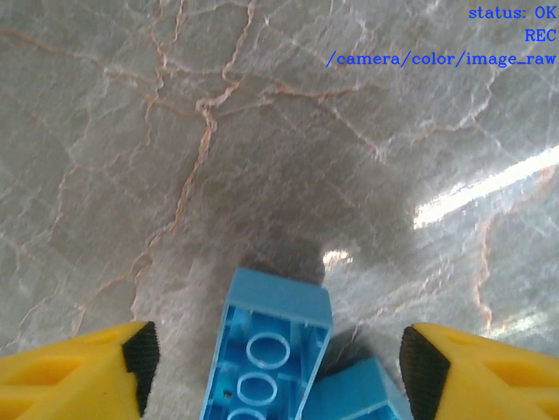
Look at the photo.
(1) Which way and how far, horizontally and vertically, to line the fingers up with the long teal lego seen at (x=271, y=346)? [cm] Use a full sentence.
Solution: The horizontal and vertical correction to target the long teal lego seen at (x=271, y=346) is 0.3 cm left and 1.0 cm down.
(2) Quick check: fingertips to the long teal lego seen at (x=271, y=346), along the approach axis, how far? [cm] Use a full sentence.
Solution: The long teal lego seen at (x=271, y=346) lies ahead of the gripper tips, along the gripper axis, by 0.6 cm.
